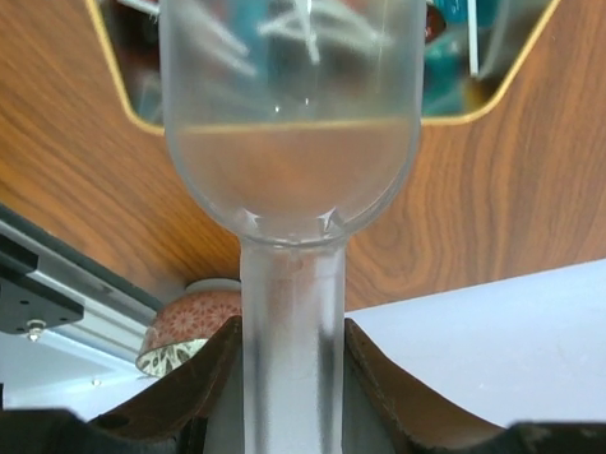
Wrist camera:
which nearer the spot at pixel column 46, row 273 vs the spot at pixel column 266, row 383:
the spot at pixel column 266, row 383
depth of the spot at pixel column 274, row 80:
9.2 centimetres
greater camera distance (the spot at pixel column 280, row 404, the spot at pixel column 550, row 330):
the spot at pixel column 550, row 330
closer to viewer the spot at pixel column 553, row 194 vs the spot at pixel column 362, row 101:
the spot at pixel column 362, row 101
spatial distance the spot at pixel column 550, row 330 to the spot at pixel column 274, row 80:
45.6 centimetres
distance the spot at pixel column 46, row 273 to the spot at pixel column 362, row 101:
30.9 centimetres
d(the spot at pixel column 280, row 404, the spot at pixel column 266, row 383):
0.6 centimetres
